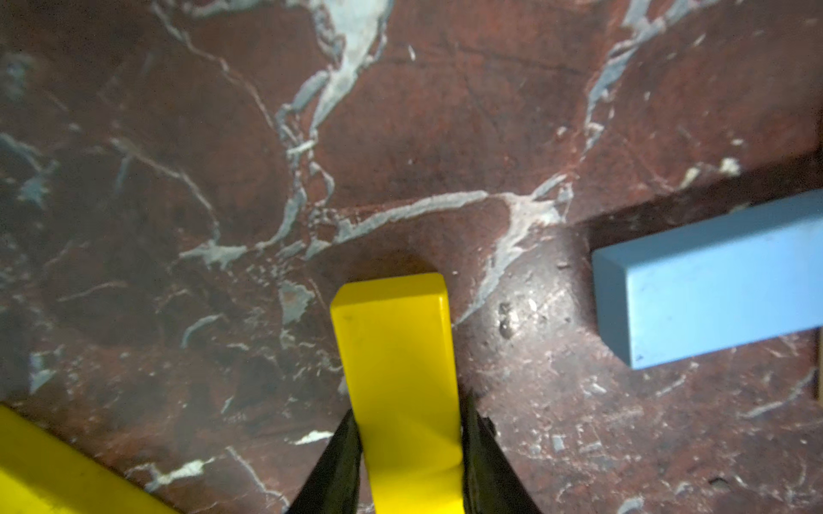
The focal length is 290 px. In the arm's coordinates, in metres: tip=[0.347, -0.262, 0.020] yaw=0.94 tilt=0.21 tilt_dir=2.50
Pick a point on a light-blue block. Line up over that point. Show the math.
Light-blue block: pixel (707, 286)
Going straight down, the gripper lands at: (411, 418)
Gap right in the image ≈ 0.071 m
Gap up in the image ≈ 0.048 m
Image right, in the arm's axes = (cos(yaw), sin(yaw)) = (cos(0.94), sin(0.94)) = (0.590, 0.808)
Image up, in the arm's axes = (-sin(yaw), cos(yaw)) = (-0.808, 0.590)
Move = gap right × image right + gap up × image up = 0.071 × (0.590, 0.808) + 0.048 × (-0.808, 0.590) = (0.003, 0.086) m
Goal = tip + move = (0.347, -0.262) + (0.003, 0.086) = (0.350, -0.176) m
Length of the move = √(0.003² + 0.086²) = 0.086 m
Lined up to begin with (within 0.02 m)? 0.086 ≥ 0.02, so no
